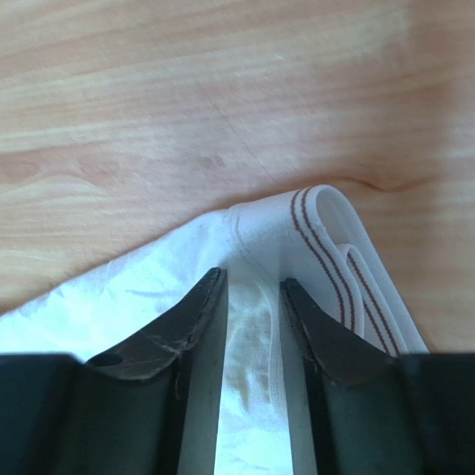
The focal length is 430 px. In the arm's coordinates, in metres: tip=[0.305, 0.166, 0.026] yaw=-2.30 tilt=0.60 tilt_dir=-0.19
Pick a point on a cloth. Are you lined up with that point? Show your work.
Cloth: pixel (293, 235)
Going straight down, the gripper lands at: (257, 281)
Error right in the picture ≈ 0.012 m
Error up in the picture ≈ 0.021 m
Picture right, in the arm's axes = (cos(yaw), sin(yaw)) = (cos(-2.30), sin(-2.30)) = (-0.666, -0.746)
Picture up, in the arm's axes = (-sin(yaw), cos(yaw)) = (0.746, -0.666)
Move = error right × picture right + error up × picture up = 0.012 × (-0.666, -0.746) + 0.021 × (0.746, -0.666) = (0.008, -0.023) m
Goal = tip + move = (0.305, 0.166) + (0.008, -0.023) = (0.313, 0.143) m
Distance to move = √(0.008² + (-0.023)²) = 0.024 m
Lined up (within 0.02 m)? 0.024 ≥ 0.02, so no
